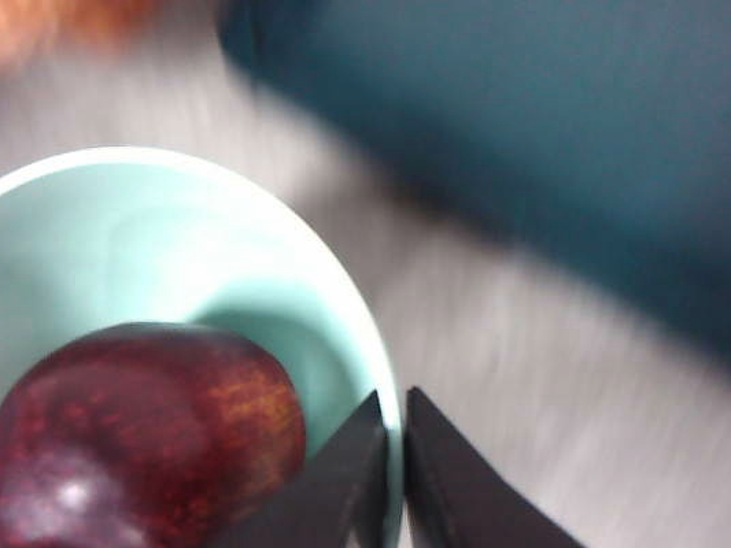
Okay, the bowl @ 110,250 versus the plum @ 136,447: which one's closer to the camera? plum
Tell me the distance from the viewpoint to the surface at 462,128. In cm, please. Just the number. 19.0
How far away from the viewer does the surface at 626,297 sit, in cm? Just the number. 17.0
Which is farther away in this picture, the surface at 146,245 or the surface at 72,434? surface at 146,245
